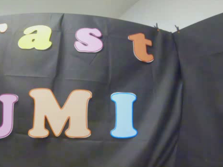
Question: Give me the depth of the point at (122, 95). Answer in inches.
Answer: Roughly 35.4 inches from the viewpoint.

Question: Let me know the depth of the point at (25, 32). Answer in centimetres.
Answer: Its depth is about 87.9 centimetres.

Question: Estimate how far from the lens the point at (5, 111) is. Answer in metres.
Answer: I'd estimate 0.698 metres.

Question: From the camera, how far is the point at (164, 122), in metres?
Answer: 0.913 metres or so.

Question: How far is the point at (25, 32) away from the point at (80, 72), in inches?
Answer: It comes to 19.1 inches.

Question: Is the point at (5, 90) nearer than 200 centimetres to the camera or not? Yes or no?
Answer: Yes

